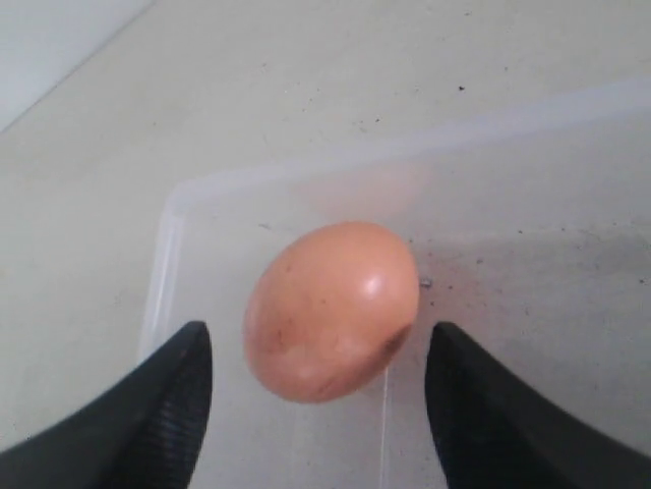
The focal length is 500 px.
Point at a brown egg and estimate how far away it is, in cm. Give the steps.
Position in the image: (333, 305)
Edge pixels: (272, 392), (389, 231)
Apparent size = sqrt((389 - 272)^2 + (392 - 231)^2) = 199 px
Real size: about 5.1 cm
Distance = focal length * real size / apparent size = 500 * 5.1 / 199 = 12.8 cm
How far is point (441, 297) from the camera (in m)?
0.152
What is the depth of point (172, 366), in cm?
9.3
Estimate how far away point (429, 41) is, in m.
0.175
